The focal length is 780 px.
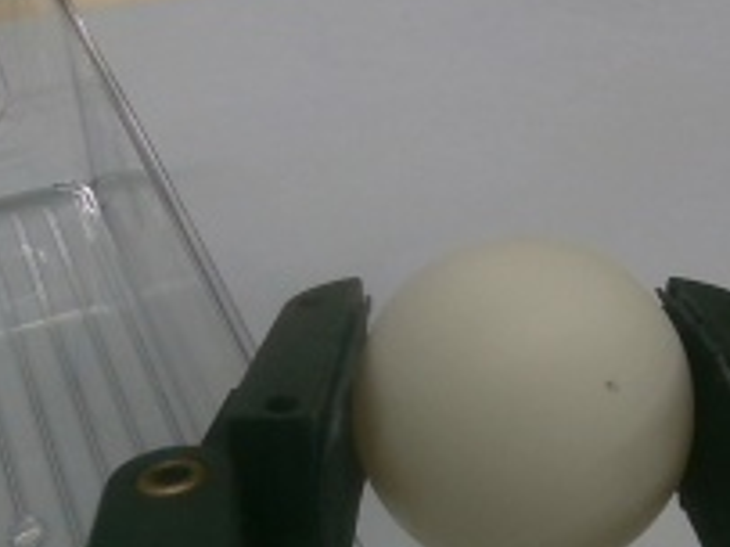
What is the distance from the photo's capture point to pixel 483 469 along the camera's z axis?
0.07 meters

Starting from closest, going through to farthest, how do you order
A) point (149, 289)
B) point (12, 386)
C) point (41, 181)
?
point (12, 386), point (149, 289), point (41, 181)

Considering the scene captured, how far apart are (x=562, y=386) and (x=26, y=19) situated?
217mm

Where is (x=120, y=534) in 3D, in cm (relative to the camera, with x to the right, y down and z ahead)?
(-1.9, 2.1, 6.3)

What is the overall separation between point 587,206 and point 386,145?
0.08 m

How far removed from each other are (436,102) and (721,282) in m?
0.14

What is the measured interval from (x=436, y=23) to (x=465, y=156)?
0.338 feet

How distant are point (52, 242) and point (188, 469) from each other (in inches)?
8.20

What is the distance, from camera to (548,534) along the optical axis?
3.01 inches

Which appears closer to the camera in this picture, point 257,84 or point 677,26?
point 257,84

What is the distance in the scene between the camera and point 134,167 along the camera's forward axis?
19.5 cm

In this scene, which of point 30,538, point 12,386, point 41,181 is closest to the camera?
point 30,538

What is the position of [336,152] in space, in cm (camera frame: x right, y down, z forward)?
(-1.0, -4.6, 30.6)

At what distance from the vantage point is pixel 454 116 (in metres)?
0.33

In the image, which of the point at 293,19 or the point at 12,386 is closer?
the point at 12,386

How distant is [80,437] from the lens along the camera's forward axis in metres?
0.21

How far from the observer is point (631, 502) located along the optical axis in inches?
2.96

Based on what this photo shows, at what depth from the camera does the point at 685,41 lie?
39.7cm

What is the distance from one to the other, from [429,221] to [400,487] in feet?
0.68

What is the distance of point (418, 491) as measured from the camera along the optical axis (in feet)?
0.27

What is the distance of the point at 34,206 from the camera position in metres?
0.27

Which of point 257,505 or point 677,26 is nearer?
point 257,505

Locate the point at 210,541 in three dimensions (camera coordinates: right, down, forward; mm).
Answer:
(-12, 21, 63)
